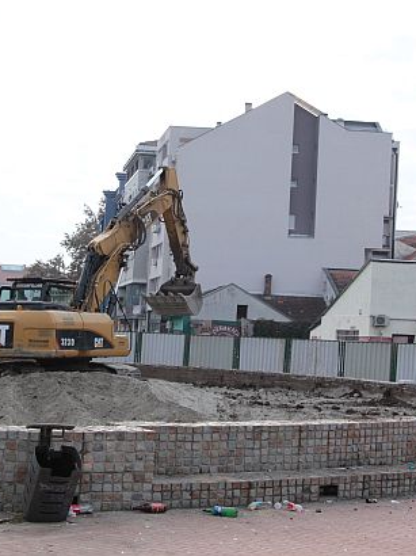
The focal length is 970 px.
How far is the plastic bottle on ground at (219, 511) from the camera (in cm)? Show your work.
Endpoints: (204, 509), (238, 512)
Real size ≈ 32.7 cm
Size in the image = √((238 - 204)² + (512 - 509)²) = 34 px
Depth = focal length × real size / size in the image = 970 × 32.7 / 34 = 932.9 cm
